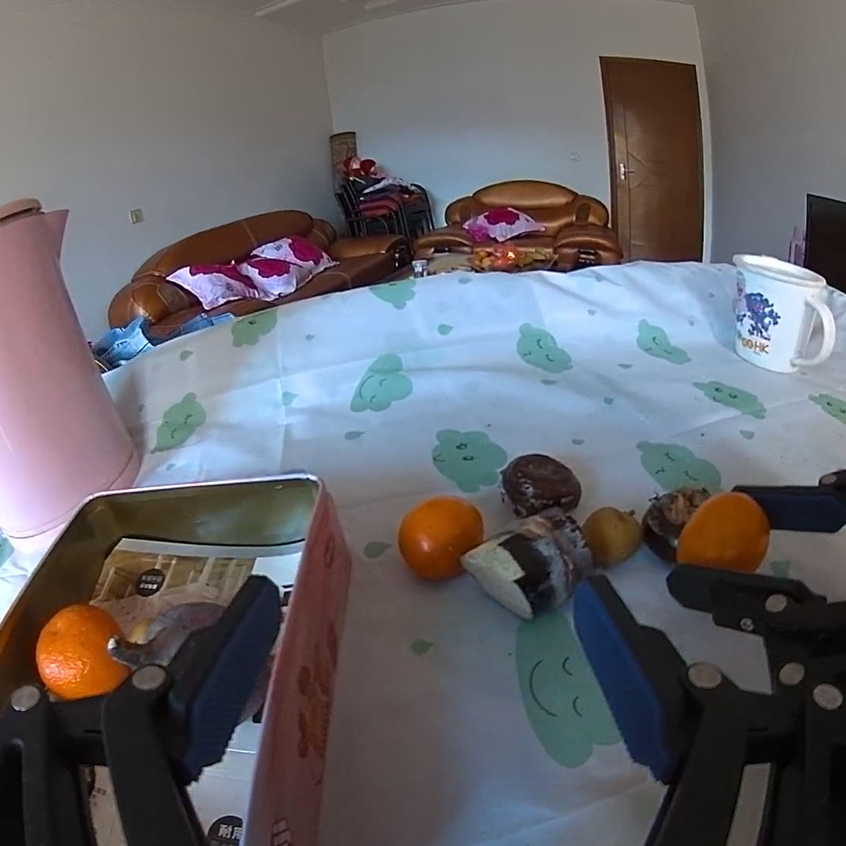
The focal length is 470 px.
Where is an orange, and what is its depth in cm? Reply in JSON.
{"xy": [444, 528], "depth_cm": 19.3}
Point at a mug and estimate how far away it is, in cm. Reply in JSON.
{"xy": [776, 306], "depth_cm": 31.1}
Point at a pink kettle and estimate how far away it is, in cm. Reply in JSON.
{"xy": [27, 414], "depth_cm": 22.2}
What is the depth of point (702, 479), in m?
0.237
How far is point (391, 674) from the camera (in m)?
0.167
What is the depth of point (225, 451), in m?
0.314
